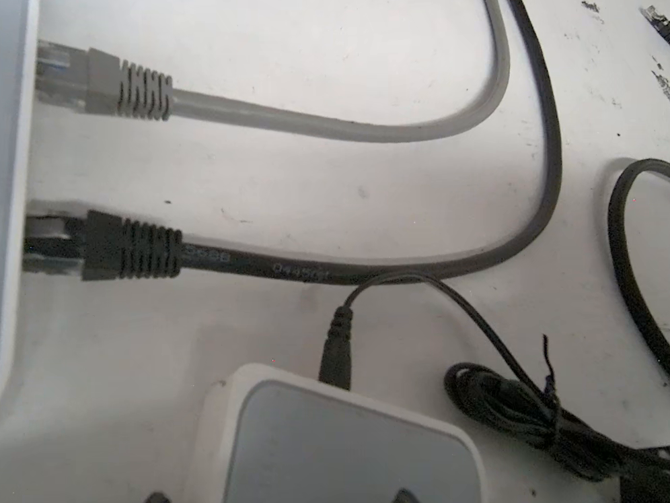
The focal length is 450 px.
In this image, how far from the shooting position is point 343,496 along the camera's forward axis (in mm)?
97

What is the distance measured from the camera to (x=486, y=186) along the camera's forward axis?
0.213m

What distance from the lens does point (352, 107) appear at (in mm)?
187

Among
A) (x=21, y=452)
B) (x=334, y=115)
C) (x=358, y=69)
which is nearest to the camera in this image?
(x=21, y=452)

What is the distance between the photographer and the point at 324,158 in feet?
0.544

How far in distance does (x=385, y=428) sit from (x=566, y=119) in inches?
9.50

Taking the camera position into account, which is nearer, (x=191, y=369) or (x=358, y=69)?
(x=191, y=369)

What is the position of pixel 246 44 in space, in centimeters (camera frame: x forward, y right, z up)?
(16.9, -3.5, 7.3)

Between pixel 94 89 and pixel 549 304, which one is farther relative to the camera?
pixel 549 304

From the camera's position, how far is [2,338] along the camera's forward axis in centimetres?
7.3

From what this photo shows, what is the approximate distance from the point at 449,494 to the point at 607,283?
0.161 meters

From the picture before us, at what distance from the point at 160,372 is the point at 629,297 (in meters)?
0.219

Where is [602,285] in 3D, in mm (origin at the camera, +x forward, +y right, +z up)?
(229, 122, -15)

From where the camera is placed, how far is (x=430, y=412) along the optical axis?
0.145m

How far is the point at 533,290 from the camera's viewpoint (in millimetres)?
199

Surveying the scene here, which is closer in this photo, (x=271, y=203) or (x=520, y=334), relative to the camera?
(x=271, y=203)

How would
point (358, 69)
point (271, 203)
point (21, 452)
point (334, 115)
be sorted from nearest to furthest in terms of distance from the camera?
point (21, 452), point (271, 203), point (334, 115), point (358, 69)

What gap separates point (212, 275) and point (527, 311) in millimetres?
129

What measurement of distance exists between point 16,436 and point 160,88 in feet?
0.285

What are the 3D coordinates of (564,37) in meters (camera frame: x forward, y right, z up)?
(0.342, 0.157, 0.140)

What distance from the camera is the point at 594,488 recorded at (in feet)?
0.556

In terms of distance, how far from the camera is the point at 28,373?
9.0 centimetres

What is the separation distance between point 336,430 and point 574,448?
9.4 cm
